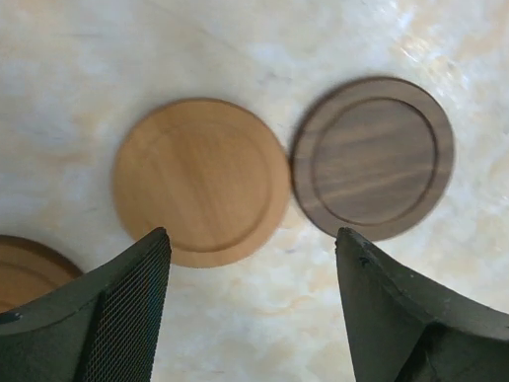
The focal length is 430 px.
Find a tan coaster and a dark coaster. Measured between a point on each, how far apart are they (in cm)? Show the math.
Tan coaster: at (200, 174), depth ~ 21.6 cm
Dark coaster: at (375, 149), depth ~ 22.3 cm
Offset across the image ~ 9.1 cm
Depth offset = 22.3 - 21.6 = 0.7 cm
Distance = sqrt(offset across the image**2 + depth offset**2) = sqrt(9.1**2 + 0.7**2) = 9.1 cm
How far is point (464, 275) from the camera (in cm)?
25.9
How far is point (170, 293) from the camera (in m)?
0.239
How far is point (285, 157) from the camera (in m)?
0.219
